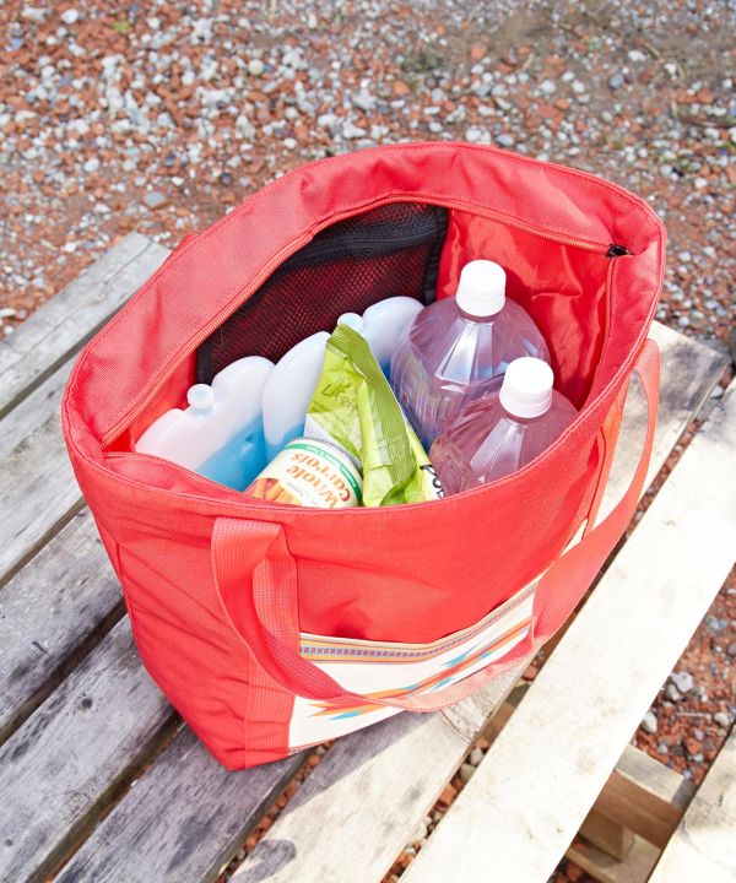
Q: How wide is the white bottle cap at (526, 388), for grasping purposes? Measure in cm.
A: 3.2
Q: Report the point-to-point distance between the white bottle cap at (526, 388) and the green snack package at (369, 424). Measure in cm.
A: 9.9
